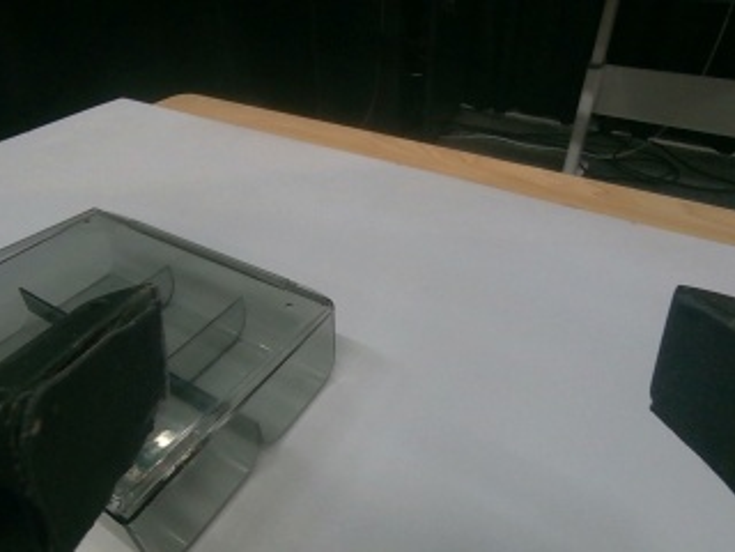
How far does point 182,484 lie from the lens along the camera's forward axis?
0.18 metres

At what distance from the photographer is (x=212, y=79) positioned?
4.894 ft

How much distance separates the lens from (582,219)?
1.245ft

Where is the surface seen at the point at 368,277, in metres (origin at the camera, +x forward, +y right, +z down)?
(0.329, 0.001, 0.001)

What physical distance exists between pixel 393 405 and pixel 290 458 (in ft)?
0.18

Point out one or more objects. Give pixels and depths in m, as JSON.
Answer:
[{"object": "box", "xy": [217, 300], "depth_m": 0.294}]

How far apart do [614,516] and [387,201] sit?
27.1 centimetres

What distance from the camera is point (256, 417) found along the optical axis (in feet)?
0.68

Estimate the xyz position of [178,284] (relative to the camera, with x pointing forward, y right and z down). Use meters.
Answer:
(0.304, -0.116, 0.005)

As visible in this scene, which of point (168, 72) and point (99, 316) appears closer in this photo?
point (99, 316)

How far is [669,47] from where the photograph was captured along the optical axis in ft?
5.14

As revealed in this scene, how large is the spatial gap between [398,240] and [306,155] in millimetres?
167

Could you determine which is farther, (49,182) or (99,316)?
(49,182)

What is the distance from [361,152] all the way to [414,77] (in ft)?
4.08

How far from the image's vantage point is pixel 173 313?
299 millimetres

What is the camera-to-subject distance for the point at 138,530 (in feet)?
0.55

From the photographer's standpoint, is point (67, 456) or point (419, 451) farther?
point (419, 451)

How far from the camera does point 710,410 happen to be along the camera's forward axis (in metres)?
0.08
